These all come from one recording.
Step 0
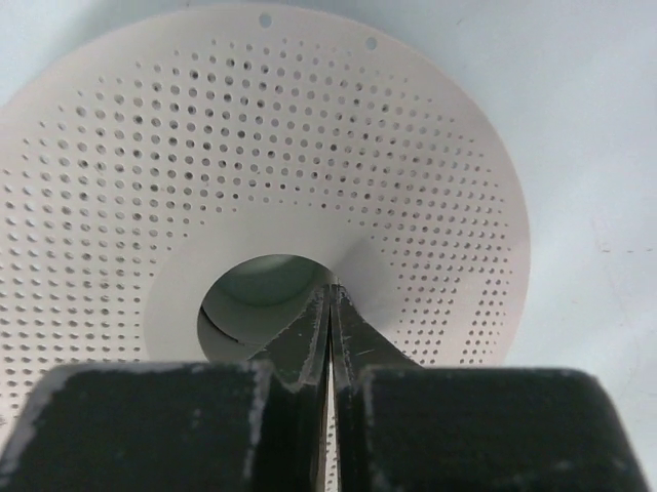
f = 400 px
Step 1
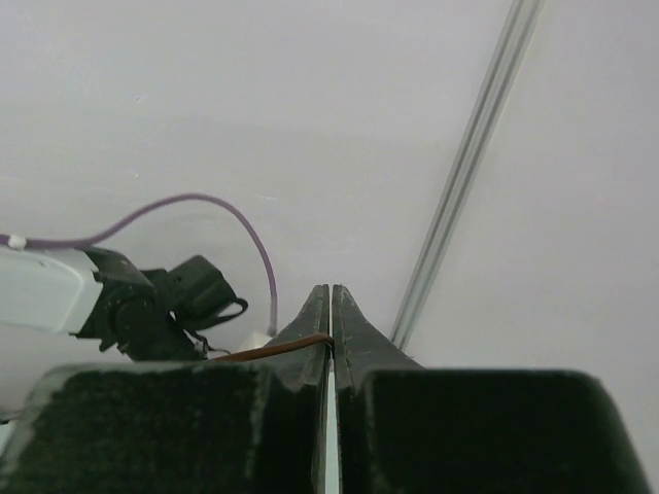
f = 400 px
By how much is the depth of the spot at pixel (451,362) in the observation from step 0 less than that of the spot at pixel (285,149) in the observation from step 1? 395 millimetres
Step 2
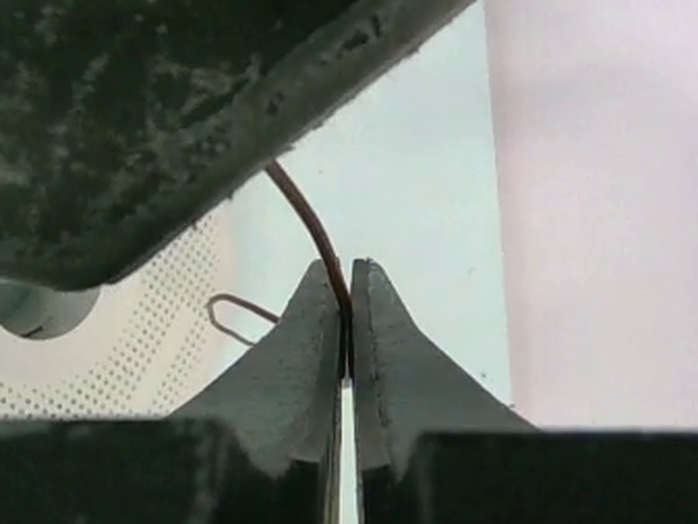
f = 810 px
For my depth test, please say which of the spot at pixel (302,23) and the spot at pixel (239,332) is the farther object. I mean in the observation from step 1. The spot at pixel (239,332)
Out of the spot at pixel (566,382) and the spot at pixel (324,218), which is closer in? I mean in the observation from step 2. The spot at pixel (324,218)
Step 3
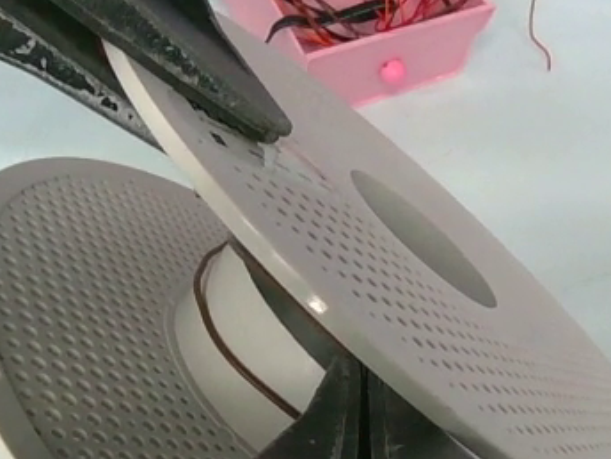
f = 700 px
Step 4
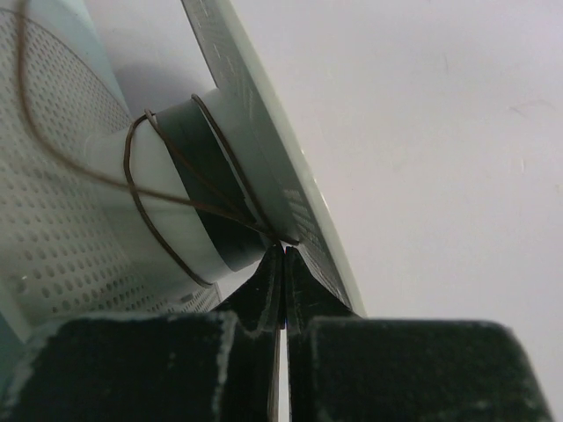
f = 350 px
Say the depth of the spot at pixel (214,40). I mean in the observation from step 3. 151 millimetres
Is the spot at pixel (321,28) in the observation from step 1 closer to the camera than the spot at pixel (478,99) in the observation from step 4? No
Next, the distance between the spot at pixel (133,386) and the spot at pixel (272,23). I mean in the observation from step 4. 249 millimetres
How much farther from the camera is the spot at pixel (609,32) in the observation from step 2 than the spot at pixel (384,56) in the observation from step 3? 183 millimetres
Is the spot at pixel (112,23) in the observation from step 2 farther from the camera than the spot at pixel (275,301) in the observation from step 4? No
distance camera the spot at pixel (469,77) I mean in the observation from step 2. 694 millimetres
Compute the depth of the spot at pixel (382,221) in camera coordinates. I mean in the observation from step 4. 262 millimetres
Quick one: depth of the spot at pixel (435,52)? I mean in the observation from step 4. 242 millimetres
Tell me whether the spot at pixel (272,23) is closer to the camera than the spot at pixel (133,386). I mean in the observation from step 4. No
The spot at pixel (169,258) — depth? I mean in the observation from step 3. 199 millimetres
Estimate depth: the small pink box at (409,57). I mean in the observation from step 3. 498 millimetres
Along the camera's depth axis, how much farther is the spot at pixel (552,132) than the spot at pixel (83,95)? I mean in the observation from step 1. 85 millimetres
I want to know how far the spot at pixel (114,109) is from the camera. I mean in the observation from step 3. 132 millimetres
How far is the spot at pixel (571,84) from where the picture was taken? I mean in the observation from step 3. 574 millimetres
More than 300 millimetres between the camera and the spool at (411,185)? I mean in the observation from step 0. No
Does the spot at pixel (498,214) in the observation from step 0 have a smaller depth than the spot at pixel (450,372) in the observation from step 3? No
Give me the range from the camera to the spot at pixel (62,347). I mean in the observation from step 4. 31 millimetres
